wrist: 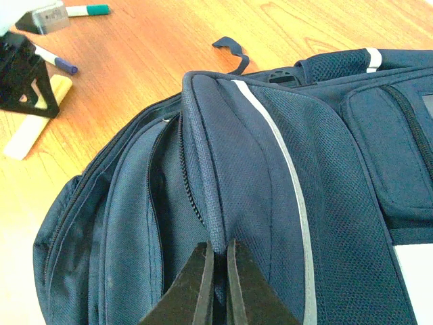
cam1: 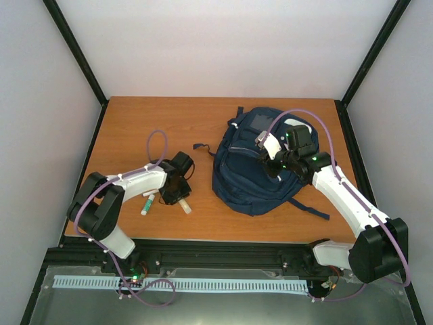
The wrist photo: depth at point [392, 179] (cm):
19.9
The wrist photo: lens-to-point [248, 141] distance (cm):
13.9
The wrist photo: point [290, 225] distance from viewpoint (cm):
14.3
